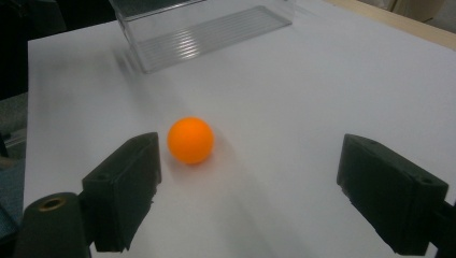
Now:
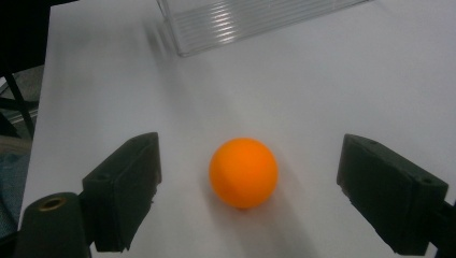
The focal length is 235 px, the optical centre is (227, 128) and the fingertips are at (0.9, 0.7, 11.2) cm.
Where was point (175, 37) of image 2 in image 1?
[140, 59]
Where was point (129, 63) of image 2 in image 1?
[103, 82]
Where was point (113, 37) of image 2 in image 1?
[87, 62]
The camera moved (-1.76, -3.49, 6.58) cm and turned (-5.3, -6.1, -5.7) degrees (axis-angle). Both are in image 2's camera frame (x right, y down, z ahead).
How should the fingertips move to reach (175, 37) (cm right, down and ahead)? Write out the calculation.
In image 1: (140, 59)
Lens distortion: small
Corrected for the turn = (140, 59) rotated by (5.3, 6.1, 5.7) degrees = (173, 30)
Parallax in y = 30 - 37 = -7 px, too small to triangulate
Estimated depth ≈ 23.2 cm
Right of the camera = (x - centre x) × depth / focal length = (175 - 227) × 23.2 / 235 = -5.1 cm
Down from the camera = (y - centre y) × depth / focal length = (37 - 128) × 23.2 / 235 = -9.0 cm
From the fingertips = (right, down, depth) - fingertips = (-5.1, -9.0, 23.2) - (0.9, 0.7, 11.2) = (-6.0, -9.7, 12.0) cm
Would closing now pinch that exact spot? no
